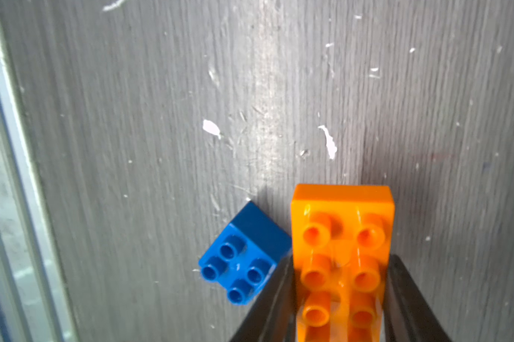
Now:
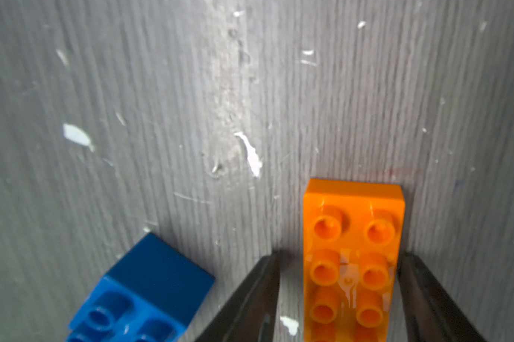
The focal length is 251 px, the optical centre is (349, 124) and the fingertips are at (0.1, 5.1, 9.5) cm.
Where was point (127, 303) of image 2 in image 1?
[242, 245]
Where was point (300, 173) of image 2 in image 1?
[364, 157]
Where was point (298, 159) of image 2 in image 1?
[363, 145]
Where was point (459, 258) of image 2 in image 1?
[488, 229]
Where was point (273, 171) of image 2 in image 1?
[344, 154]
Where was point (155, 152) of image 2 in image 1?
[262, 140]
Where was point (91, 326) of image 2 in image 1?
[221, 258]
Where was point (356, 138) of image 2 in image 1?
[407, 130]
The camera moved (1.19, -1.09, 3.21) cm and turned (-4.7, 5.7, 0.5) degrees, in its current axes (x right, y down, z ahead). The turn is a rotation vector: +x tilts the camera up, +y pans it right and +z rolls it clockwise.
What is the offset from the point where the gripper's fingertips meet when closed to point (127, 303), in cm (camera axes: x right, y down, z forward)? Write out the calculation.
Match in image 1: (242, 245)
Lens distortion: small
With the camera's turn undone = (242, 245) rotated by (4.7, -5.7, -0.5) degrees = (217, 227)
Parallax in x = 217 - 127 = 90 px
Pixels from centre = 217 - 349 = -132 px
Depth = (focal length * move right - pixels from centre * move ahead) / parallax = (251 * 1.19 - (-132) * 3.21) / 90 = (298.69 - (-423.72)) / 90 = 722.41 / 90 = 8.0 cm
Right of the camera ≈ -7.1 cm
Down from the camera ≈ 5.4 cm
Offset = (right, down, depth) - fingertips = (-7.1, 5.4, 8.0) - (0.1, 5.1, 9.5) = (-7.2, 0.3, -1.5) cm
If I closed now, would that point be between the fingertips? no
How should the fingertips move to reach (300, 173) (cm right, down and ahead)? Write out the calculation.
Match in image 1: (364, 157)
Lens distortion: small
With the camera's turn undone = (364, 157) rotated by (4.7, -5.7, -0.5) degrees = (339, 136)
Parallax in x = 339 - 300 = 39 px
Pixels from centre = 339 - 349 = -10 px
Depth = (focal length * move right - pixels from centre * move ahead) / parallax = (251 * 1.19 - (-10) * 3.21) / 39 = (298.69 - (-32.1)) / 39 = 330.79 / 39 = 8.5 cm
Right of the camera = (x - centre x) * depth / focal length = (300 - 349) * 8.5 / 251 = -1.7 cm
Down from the camera = (y - centre y) * depth / focal length = (173 - 124) * 8.5 / 251 = 1.7 cm
Offset = (right, down, depth) - fingertips = (-1.7, 1.7, 8.5) - (0.1, 5.1, 9.5) = (-1.8, -3.4, -1.0) cm
If I closed now, would that point be between the fingertips? no
